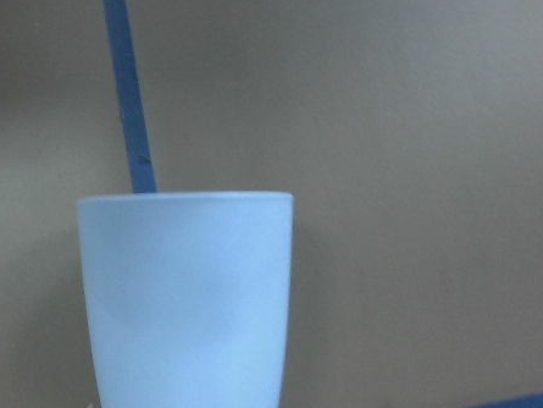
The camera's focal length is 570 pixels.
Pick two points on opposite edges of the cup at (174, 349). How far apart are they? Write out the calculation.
Actual span ≈ 6.7 cm
Edge pixels: (92, 349), (284, 349)
Apparent span = 284 - 92 = 192 px
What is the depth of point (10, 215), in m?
0.24
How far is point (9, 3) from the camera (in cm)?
24.4
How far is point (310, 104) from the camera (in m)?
0.26
